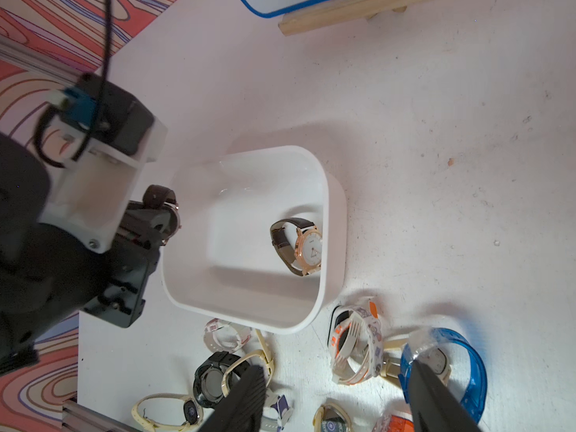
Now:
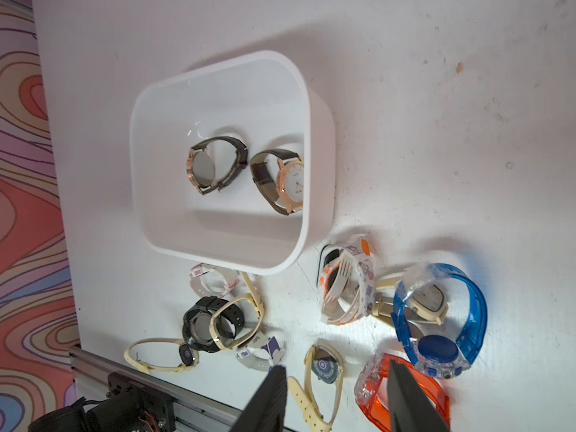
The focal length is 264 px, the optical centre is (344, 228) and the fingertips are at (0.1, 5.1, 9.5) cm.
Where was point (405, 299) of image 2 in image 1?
[411, 361]
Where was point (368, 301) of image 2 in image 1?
[376, 362]
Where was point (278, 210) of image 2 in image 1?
[294, 271]
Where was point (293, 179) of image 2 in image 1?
[309, 245]
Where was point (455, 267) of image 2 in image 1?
[456, 332]
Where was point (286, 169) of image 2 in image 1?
[304, 237]
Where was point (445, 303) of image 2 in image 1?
[448, 366]
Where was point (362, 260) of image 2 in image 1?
[371, 323]
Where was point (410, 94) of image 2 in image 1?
[410, 179]
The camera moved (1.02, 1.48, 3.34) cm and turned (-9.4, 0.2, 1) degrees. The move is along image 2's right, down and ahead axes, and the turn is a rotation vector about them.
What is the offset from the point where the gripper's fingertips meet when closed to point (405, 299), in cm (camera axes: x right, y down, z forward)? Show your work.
Same point in image 1: (411, 361)
Lens distortion: small, but non-square pixels can throw off triangulation
Estimated depth ≈ 19.1 cm
Right of the camera ≈ 4.5 cm
Down from the camera ≈ 4.8 cm
Offset = (right, down, depth) - fingertips = (4.5, 4.8, 19.1) - (0.1, 5.1, 9.5) = (4.4, -0.3, 9.6) cm
Between the fingers? no
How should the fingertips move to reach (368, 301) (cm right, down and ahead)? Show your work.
Same point in image 1: (376, 362)
Lens distortion: small, but non-square pixels can throw off triangulation
Estimated depth ≈ 22.1 cm
Right of the camera ≈ 2.0 cm
Down from the camera ≈ 5.7 cm
Offset = (right, down, depth) - fingertips = (2.0, 5.7, 22.1) - (0.1, 5.1, 9.5) = (1.9, 0.6, 12.6) cm
Between the fingers? no
